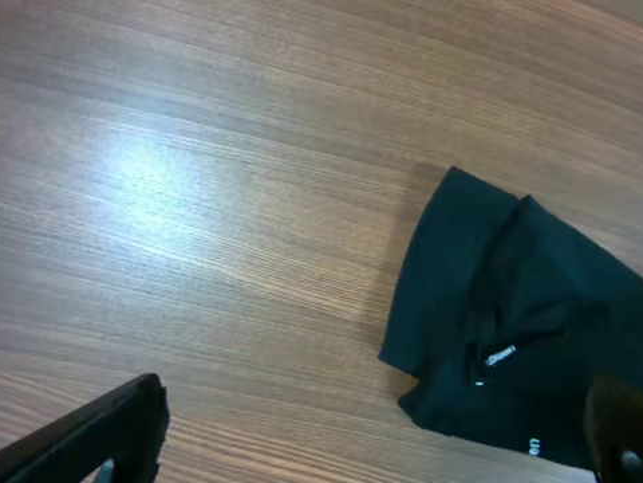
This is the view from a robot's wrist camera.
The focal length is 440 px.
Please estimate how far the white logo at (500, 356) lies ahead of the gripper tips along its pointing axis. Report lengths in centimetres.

Roughly 23.2 centimetres.

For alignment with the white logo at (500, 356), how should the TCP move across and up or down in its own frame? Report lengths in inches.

Aligning the claw with the white logo at (500, 356) in the gripper frame takes 4.2 inches to the right and 7.4 inches down.

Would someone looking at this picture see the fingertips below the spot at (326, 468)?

No.

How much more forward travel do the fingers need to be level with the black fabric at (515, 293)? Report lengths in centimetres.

26.0 centimetres or so.

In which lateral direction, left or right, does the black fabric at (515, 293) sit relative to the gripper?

Looks like right.

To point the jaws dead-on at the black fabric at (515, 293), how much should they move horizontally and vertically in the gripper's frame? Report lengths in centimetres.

Move 12.1 centimetres to the right and 14.1 centimetres down.

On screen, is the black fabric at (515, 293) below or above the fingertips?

In the photo, the black fabric at (515, 293) is above the fingertips.

